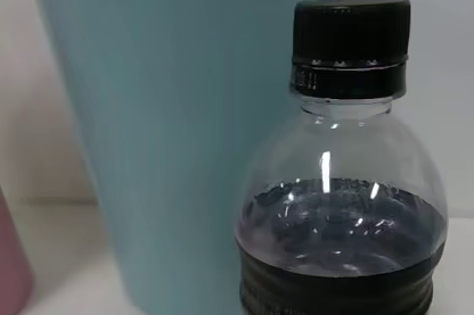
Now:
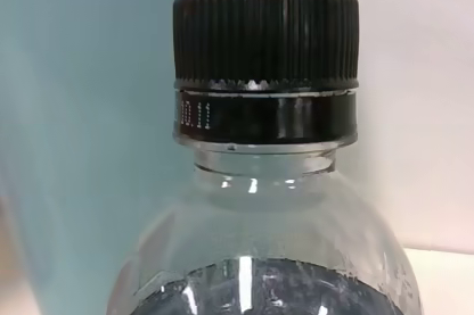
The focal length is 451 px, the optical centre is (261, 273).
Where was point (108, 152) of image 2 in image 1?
[162, 116]
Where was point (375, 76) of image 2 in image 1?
hidden
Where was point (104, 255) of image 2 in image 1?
[161, 200]
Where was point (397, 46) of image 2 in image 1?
hidden
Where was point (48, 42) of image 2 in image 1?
[119, 37]
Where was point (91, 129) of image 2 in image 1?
[149, 98]
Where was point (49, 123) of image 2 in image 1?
[120, 97]
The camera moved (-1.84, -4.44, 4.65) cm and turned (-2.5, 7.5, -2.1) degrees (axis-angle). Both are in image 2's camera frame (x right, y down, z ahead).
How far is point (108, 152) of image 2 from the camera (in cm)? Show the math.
In image 1: (162, 116)
Lens distortion: small
With the camera's turn undone = (162, 116) rotated by (2.5, -7.5, 2.1) degrees = (102, 82)
Parallax in y = 82 - 152 = -70 px
Pixels from centre = 82 - 273 = -191 px
Depth = (focal length · move down - pixels from centre · move ahead) / parallax = (451 · (-4.44) - (-191) · 4.65) / (-70) = (-2002.44 - (-888.15)) / (-70) = -1114.29 / (-70) = 15.9 cm
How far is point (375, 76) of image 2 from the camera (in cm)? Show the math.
In image 1: hidden, so can't triangulate
Depth ≈ 29.9 cm
